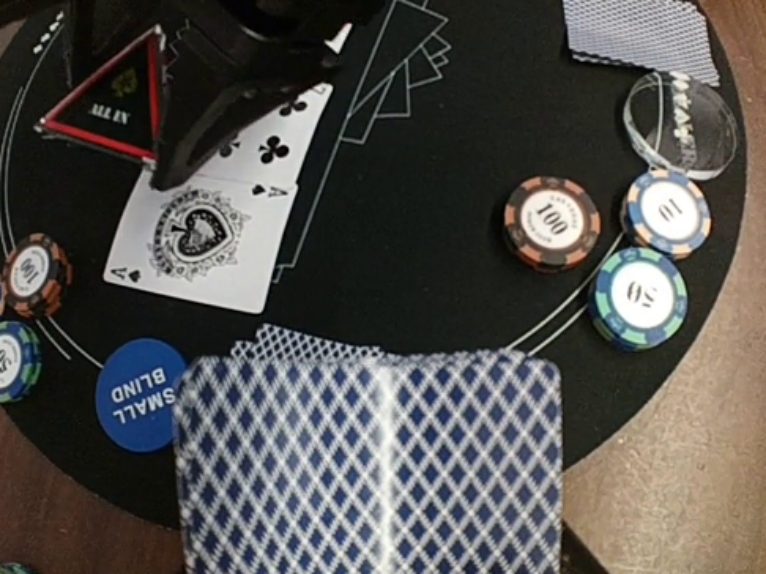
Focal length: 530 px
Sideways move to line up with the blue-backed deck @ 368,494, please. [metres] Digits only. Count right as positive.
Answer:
-0.003
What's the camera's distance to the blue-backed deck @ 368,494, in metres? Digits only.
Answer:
0.062
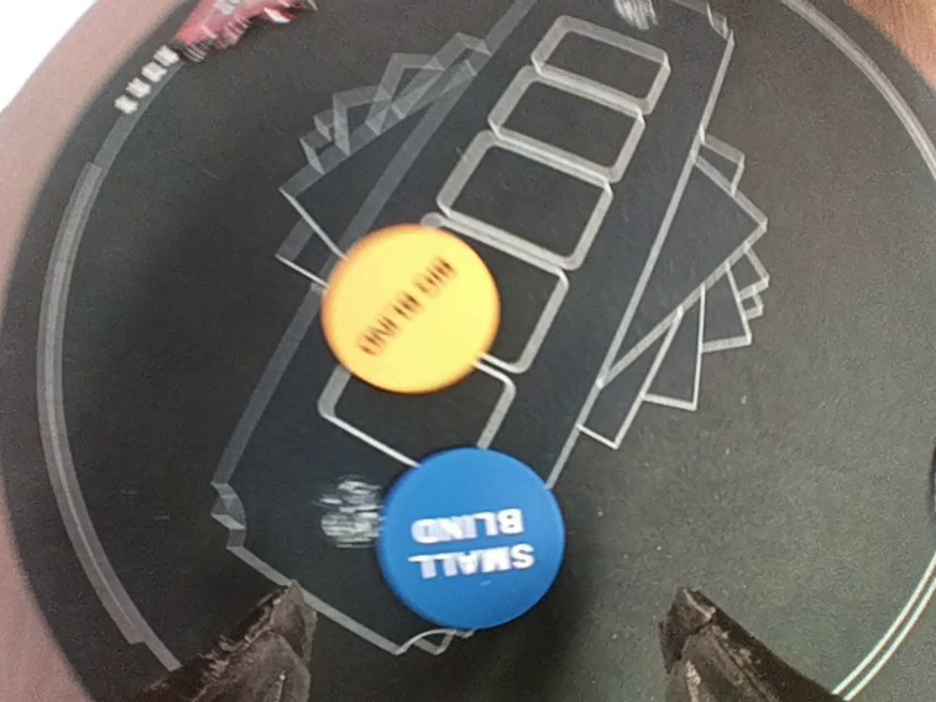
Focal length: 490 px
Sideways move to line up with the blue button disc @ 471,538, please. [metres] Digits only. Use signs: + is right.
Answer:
-0.004
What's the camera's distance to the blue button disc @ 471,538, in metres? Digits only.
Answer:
0.122
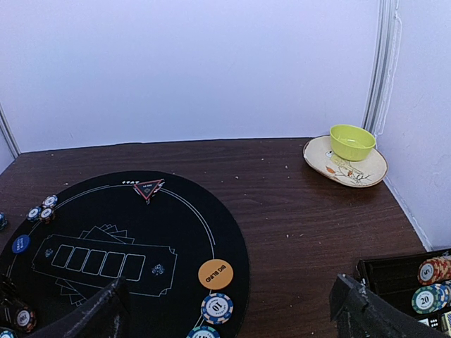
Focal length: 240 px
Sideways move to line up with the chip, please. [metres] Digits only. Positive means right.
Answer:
-0.017
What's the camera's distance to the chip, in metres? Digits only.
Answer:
0.265
